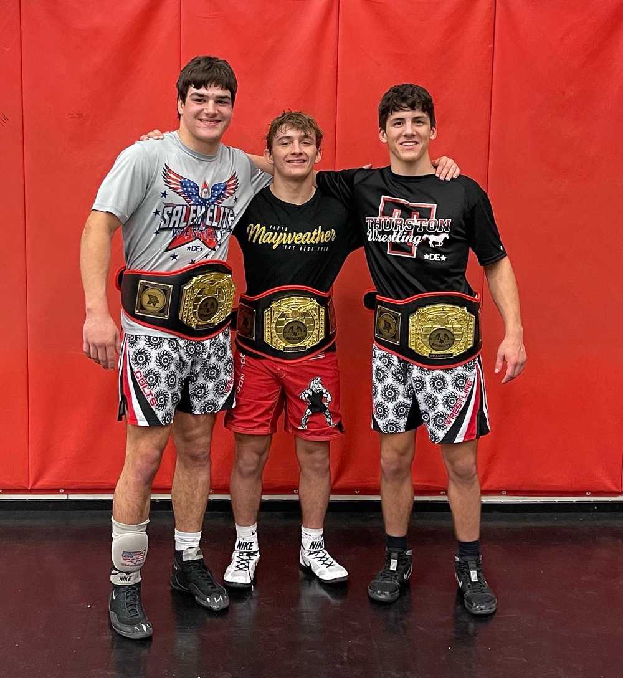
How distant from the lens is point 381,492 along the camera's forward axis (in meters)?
2.48

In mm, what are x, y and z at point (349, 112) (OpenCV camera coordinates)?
(141, -850, 2840)

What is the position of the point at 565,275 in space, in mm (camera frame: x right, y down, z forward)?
(1001, -252, 2982)

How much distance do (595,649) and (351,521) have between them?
1138mm

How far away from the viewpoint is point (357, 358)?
300cm

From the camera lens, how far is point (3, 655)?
2066 millimetres

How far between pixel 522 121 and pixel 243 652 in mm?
2112

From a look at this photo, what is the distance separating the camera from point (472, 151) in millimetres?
2879

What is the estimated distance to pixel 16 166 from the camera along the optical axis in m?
2.83

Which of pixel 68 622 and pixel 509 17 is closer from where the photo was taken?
pixel 68 622

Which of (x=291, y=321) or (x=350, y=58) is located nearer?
(x=291, y=321)

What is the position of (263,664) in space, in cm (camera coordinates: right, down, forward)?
(-13, 88, 205)

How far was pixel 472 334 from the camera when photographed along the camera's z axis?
2.30 metres

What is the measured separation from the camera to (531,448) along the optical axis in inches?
121

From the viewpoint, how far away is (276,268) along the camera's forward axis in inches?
93.7

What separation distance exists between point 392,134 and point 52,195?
4.44 feet

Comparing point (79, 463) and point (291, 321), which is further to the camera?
point (79, 463)

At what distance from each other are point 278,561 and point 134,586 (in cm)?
62

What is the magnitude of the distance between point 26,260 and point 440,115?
166 centimetres

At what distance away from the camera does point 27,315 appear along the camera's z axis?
2916 mm

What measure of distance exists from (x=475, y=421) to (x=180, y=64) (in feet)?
5.50
